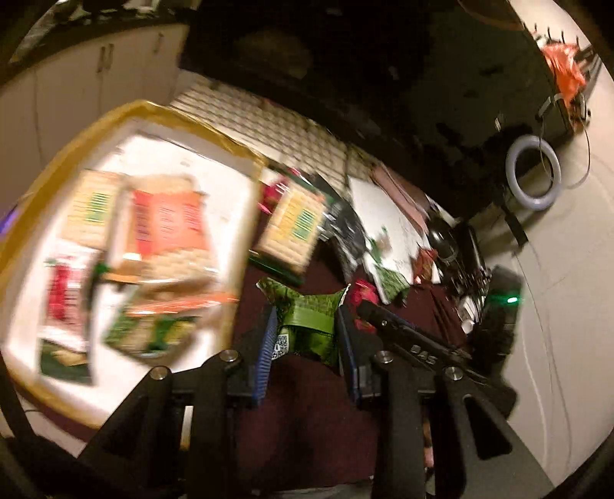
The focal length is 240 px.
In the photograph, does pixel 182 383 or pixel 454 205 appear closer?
pixel 182 383

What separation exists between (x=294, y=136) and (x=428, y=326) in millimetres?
350

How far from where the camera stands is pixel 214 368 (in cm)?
6.9

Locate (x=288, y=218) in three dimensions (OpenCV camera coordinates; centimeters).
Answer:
(-1.6, -3.5, 22.9)

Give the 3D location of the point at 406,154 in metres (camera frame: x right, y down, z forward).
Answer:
(0.197, -0.193, 0.398)

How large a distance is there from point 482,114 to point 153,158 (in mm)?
517

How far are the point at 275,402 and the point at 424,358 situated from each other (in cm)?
11.8

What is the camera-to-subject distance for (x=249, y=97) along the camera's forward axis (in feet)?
1.024

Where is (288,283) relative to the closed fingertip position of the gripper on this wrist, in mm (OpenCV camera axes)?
(-16, -6, 100)

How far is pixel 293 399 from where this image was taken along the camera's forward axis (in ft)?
0.559

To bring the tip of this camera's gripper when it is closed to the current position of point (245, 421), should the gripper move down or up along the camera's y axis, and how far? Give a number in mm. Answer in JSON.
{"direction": "down", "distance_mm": 90}

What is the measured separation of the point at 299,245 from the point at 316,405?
150 mm

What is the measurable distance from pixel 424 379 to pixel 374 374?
1.9 centimetres

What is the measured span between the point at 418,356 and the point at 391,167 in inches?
15.40

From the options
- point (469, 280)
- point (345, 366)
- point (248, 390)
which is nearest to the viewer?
point (248, 390)

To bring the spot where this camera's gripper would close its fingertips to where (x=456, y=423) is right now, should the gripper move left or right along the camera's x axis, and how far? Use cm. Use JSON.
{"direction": "right", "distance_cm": 4.2}

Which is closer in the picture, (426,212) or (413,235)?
(413,235)

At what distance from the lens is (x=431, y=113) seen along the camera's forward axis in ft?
1.027

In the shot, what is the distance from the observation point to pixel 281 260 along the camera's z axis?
0.218 metres

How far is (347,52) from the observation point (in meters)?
0.253

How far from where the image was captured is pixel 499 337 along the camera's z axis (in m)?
0.117

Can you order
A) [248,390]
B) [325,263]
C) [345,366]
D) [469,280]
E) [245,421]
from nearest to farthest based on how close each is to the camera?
[248,390] → [345,366] → [245,421] → [325,263] → [469,280]

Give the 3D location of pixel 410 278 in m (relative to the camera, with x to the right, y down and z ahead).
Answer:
(0.164, 0.037, 0.343)

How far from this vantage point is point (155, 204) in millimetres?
152

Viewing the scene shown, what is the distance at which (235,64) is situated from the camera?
0.898 feet

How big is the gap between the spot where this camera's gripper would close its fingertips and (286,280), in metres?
0.100
